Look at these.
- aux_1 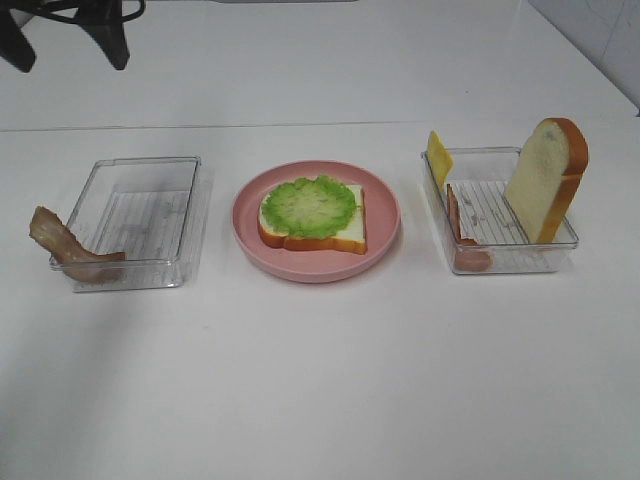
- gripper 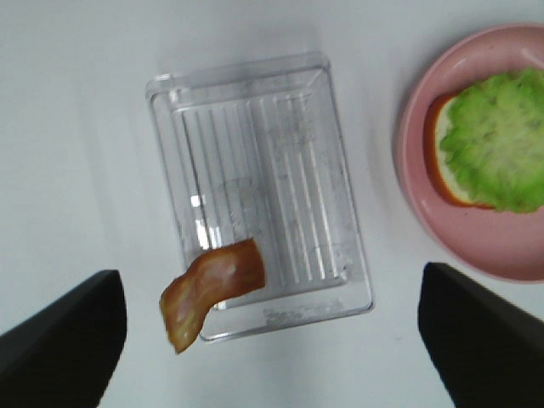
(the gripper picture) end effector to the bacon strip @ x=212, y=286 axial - 18 cm.
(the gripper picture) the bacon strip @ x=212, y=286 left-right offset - Left by 4 cm.
